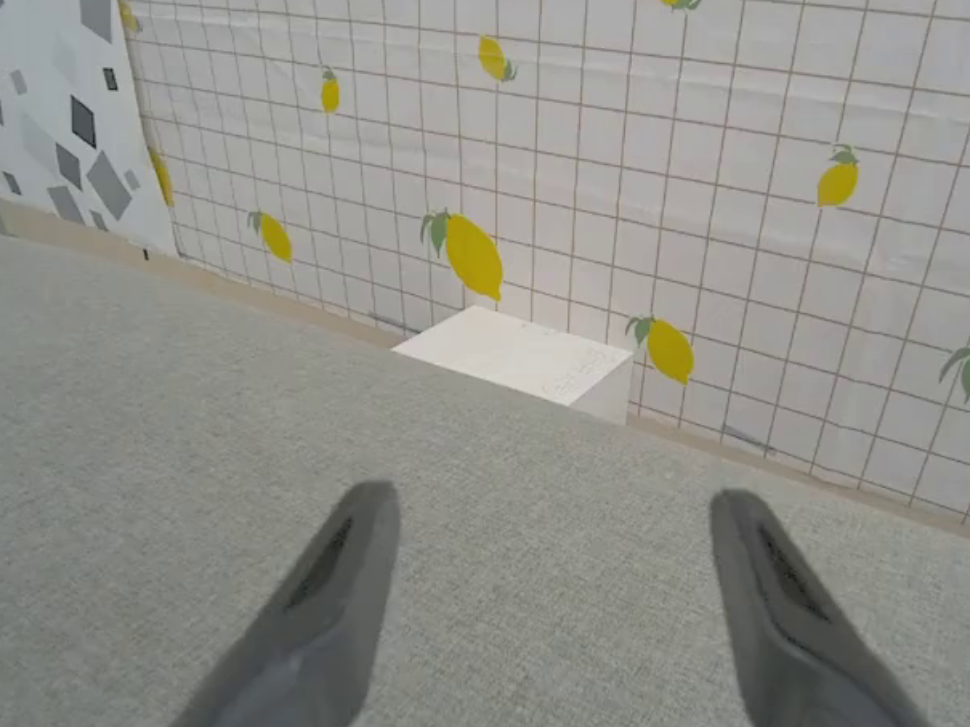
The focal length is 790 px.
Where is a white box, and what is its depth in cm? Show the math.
Location: (517, 355)
Opposite edges: (432, 326), (629, 389)
Size in pixels = √((629 - 432)² + (389 - 326)²) = 207 px
Actual size ≈ 23.5 cm
Distance = focal length · actual size / size in pixels = 790 · 23.5 / 207 = 89.7 cm
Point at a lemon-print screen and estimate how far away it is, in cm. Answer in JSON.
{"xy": [784, 100], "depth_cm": 67.1}
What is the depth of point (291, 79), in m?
0.953
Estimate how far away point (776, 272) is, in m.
0.742
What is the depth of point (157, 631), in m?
0.206
